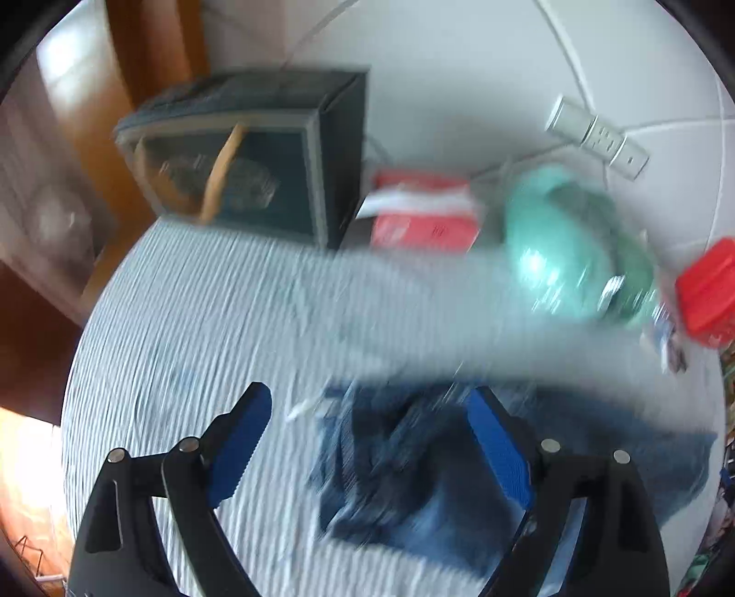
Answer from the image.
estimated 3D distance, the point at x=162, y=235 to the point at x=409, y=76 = 0.475 metres
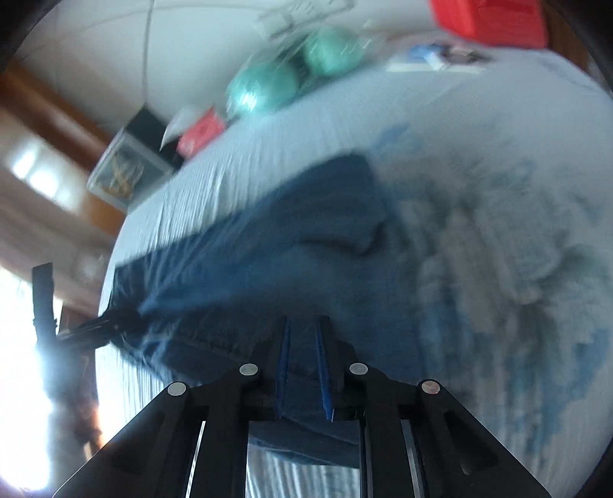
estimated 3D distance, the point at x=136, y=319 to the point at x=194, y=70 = 0.698 metres
